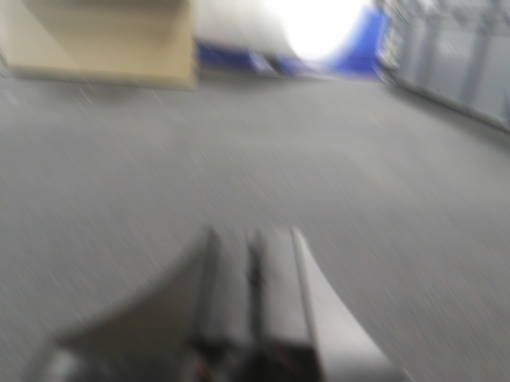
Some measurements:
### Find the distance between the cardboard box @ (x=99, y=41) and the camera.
roughly 953 millimetres

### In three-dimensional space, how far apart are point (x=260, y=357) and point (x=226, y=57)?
roughly 1350 millimetres

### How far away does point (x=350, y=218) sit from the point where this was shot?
roughly 425 millimetres

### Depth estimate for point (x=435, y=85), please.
roughly 1052 millimetres

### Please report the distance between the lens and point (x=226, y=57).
roughly 1348 millimetres

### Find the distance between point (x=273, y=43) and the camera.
roughly 1102 millimetres

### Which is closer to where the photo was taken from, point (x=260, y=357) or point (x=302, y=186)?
point (x=260, y=357)

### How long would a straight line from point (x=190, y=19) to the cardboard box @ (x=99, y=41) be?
roughly 224 millimetres

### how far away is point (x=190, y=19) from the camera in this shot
roughly 960 millimetres

